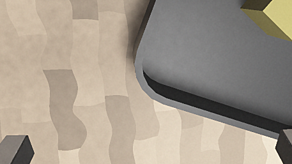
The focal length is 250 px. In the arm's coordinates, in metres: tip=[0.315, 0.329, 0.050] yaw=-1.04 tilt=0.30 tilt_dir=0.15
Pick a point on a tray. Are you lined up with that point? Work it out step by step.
Tray: at (229, 46)
Where the gripper would land: (135, 58)
Error right in the image ≈ 0.104 m
Error up in the image ≈ -0.003 m
Image right, in the arm's axes = (cos(yaw), sin(yaw)) = (cos(-1.04), sin(-1.04)) = (0.506, -0.862)
Image up, in the arm's axes = (-sin(yaw), cos(yaw)) = (0.862, 0.506)
Move = error right × image right + error up × image up = 0.104 × (0.506, -0.862) + (-0.003) × (0.862, 0.506) = (0.050, -0.091) m
New position = tip + move = (0.315, 0.329) + (0.050, -0.091) = (0.365, 0.238) m
Length of the move = √(0.050² + (-0.091)²) = 0.104 m
Lined up (within 0.02 m)? 0.104 ≥ 0.02, so no
